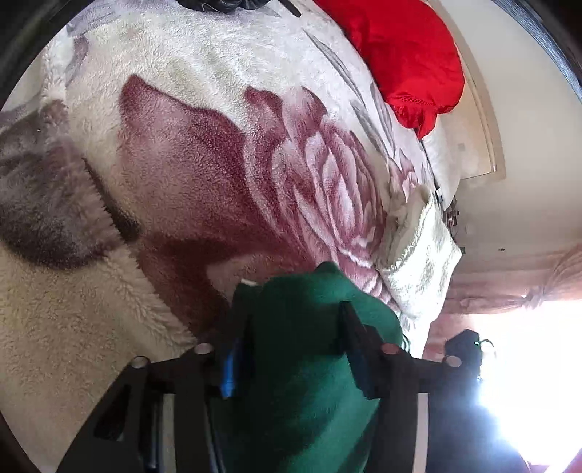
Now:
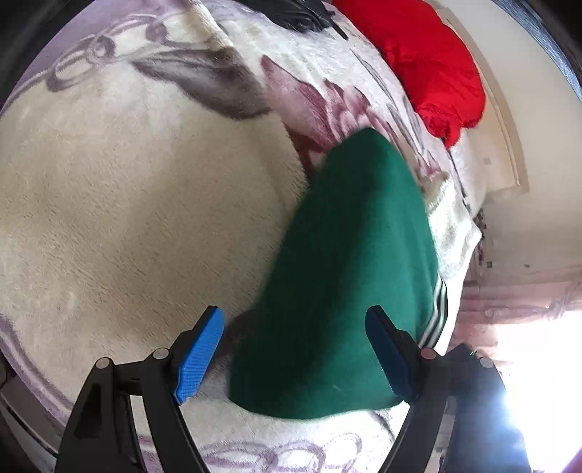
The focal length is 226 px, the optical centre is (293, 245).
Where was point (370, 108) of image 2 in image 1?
[326, 118]
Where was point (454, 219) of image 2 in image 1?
[433, 251]
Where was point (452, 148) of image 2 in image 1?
[425, 137]
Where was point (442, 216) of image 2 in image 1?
[419, 256]
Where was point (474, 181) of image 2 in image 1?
[448, 171]
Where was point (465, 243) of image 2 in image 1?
[444, 271]
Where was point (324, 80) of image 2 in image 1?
[245, 90]
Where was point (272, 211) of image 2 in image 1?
hidden
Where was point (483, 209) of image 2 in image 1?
[456, 197]
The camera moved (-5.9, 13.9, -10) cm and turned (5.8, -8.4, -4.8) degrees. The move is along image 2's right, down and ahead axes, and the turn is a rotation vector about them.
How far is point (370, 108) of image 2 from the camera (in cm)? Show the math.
Match in image 1: (326, 118)
Lens distortion: too large to triangulate
Depth by eye ≈ 38.6 cm
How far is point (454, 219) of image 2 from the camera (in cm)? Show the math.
Match in image 1: (433, 251)
Lens distortion: too large to triangulate
Depth by eye ≈ 44.0 cm
